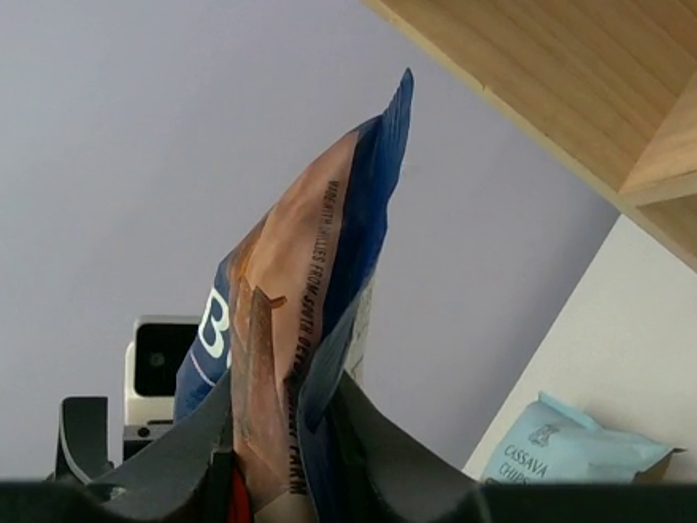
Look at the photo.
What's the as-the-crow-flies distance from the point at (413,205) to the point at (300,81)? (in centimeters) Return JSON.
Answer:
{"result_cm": 21.8}
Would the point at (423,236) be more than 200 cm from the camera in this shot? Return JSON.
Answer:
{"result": false}
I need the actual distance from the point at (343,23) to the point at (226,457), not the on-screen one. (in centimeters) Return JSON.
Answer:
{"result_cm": 82.4}
